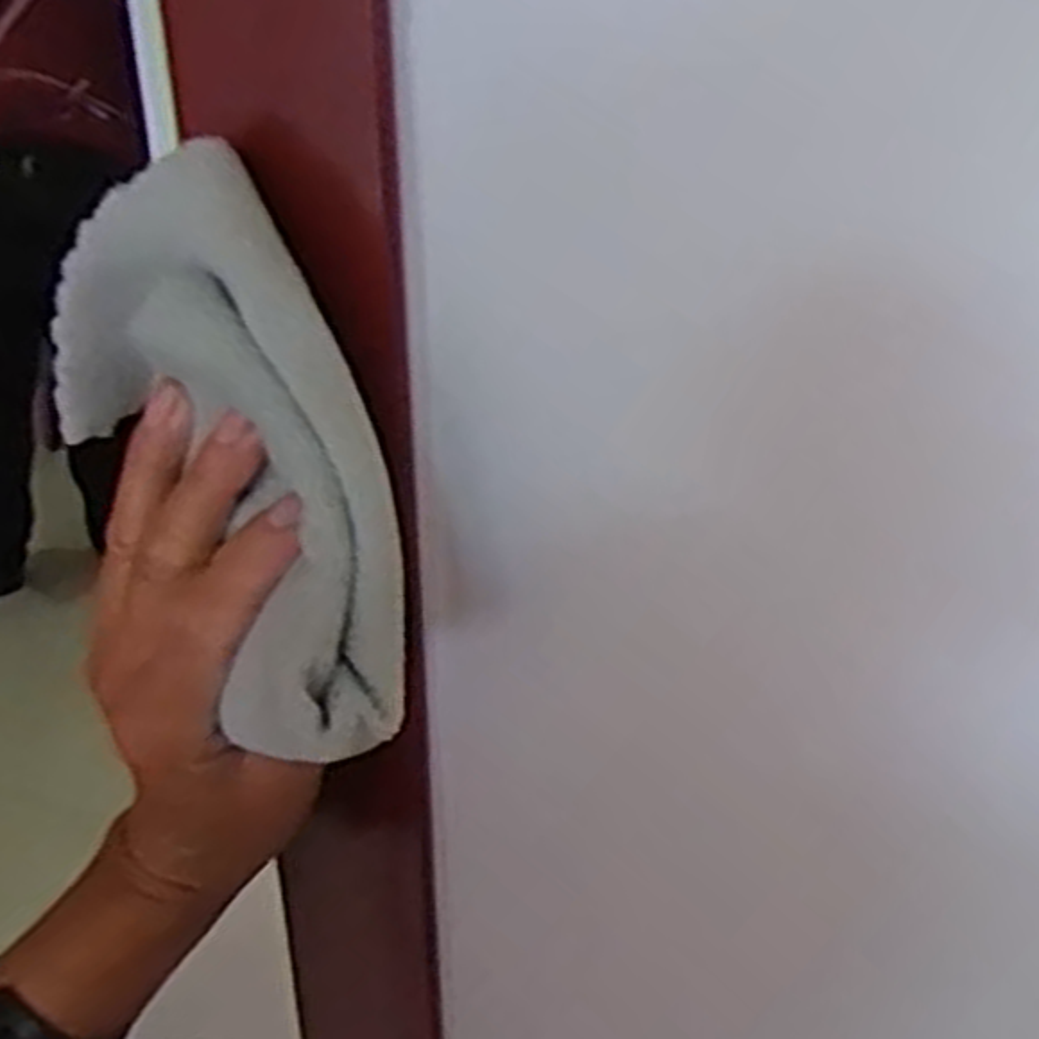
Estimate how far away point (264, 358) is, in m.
0.317
